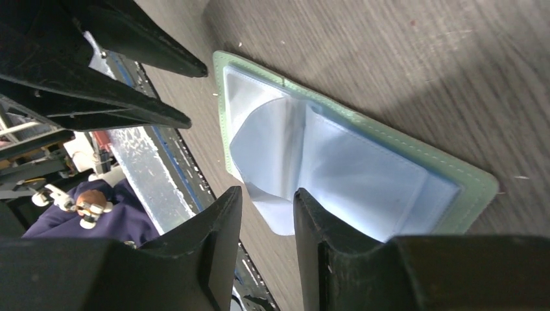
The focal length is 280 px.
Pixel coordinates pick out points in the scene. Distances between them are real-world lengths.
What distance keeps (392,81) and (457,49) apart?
0.024 meters

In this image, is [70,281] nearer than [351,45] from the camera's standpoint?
Yes

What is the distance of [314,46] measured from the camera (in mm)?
127

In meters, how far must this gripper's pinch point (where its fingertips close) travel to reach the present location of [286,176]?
0.030

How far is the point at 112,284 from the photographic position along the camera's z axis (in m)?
0.036

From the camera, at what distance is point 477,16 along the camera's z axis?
0.080 metres

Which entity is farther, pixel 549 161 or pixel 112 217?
pixel 112 217

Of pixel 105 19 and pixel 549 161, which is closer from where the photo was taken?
pixel 549 161

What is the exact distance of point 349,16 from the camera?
0.108 meters

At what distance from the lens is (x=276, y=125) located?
0.160 meters

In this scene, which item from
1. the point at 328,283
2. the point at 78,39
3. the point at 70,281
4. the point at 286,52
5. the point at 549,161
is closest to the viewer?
the point at 70,281

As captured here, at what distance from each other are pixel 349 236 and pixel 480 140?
0.057m

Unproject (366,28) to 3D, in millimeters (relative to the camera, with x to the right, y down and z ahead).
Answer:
(36, -49, 105)

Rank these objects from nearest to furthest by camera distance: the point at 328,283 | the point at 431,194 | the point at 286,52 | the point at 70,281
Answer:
the point at 70,281, the point at 328,283, the point at 431,194, the point at 286,52

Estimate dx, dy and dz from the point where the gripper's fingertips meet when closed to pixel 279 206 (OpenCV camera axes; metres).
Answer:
(0.008, 0.014, 0.041)

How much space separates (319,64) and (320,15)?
2.1cm

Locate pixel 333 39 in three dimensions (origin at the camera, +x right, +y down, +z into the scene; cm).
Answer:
(2.6, -5.0, 11.8)

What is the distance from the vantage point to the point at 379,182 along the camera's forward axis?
0.406 feet

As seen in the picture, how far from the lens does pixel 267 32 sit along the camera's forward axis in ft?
0.474

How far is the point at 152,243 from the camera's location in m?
0.075

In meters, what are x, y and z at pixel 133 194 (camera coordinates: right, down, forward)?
(-0.539, 0.140, 1.093)

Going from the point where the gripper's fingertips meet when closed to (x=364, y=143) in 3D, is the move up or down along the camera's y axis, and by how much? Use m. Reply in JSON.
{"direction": "up", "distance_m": 0.025}

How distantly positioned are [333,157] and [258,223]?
0.143m

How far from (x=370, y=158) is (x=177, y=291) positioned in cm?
9.5

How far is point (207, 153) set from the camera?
279 millimetres

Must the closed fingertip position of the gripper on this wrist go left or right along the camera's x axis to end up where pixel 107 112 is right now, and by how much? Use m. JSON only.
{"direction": "left", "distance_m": 0.102}
